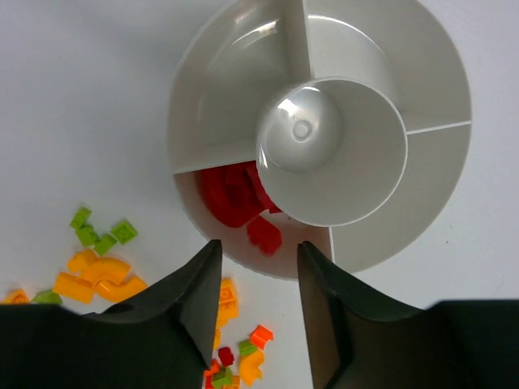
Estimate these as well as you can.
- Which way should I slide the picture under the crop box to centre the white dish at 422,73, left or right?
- Left
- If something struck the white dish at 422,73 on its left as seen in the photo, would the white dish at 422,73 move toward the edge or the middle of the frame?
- The edge
